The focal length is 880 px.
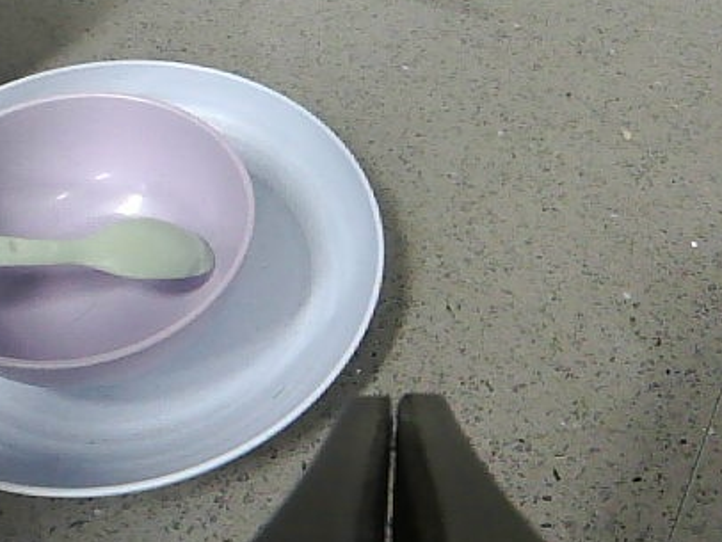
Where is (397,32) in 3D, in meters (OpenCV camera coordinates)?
(0.021, -0.138, 0.502)

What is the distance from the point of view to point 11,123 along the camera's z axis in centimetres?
36.9

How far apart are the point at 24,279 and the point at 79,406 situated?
0.065 metres

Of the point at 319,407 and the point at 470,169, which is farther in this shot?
the point at 470,169

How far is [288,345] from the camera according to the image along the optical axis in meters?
0.367

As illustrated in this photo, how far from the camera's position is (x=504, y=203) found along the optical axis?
1.409 feet

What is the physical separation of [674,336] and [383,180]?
155mm

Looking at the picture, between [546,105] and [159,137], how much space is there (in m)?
0.211

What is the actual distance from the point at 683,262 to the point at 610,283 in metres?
0.041

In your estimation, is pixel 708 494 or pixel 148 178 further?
pixel 148 178

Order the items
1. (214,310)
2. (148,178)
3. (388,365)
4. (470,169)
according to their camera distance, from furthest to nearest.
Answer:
(470,169), (148,178), (388,365), (214,310)

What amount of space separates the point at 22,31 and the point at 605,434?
0.365m

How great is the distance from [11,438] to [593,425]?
8.90 inches

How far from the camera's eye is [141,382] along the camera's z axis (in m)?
0.355

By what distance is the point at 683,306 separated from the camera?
0.401 metres

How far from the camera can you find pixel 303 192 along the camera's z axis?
1.340ft

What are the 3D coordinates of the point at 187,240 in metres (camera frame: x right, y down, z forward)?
(-0.073, -0.013, 0.373)

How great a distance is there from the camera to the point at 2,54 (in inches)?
18.51

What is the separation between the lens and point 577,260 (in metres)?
0.412

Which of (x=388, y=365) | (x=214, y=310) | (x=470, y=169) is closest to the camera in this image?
(x=214, y=310)

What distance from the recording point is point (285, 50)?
48.7 cm

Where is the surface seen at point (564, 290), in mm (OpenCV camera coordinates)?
(94, 9, 401)

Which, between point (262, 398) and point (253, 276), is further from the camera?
point (253, 276)
